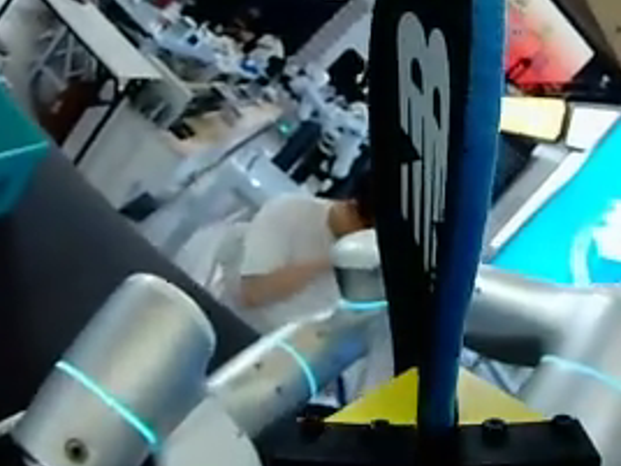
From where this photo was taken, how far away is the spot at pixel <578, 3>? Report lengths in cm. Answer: 538.8
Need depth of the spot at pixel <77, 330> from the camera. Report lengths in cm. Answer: 66.9
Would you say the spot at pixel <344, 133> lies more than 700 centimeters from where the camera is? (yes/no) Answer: no
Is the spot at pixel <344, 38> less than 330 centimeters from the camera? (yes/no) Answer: no
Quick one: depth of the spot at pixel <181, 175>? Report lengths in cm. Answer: 267.1
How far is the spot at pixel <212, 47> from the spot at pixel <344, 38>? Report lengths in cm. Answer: 303.6
